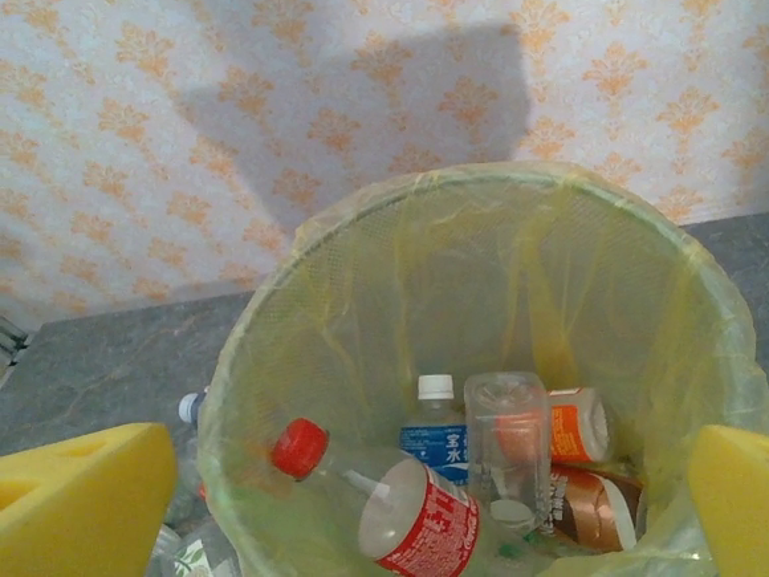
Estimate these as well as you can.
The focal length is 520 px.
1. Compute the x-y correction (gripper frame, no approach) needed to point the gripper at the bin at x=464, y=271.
Right 3 cm, then down 11 cm.
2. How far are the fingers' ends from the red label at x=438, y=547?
24 cm.
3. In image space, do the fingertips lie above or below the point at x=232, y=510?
Above.
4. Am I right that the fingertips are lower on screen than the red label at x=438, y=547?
No.
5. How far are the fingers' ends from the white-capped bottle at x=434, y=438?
34 cm.
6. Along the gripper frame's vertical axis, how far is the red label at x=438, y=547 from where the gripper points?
Down 21 cm.
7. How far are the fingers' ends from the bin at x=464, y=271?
30 cm.
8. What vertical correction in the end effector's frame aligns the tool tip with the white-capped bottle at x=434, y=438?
Down 24 cm.
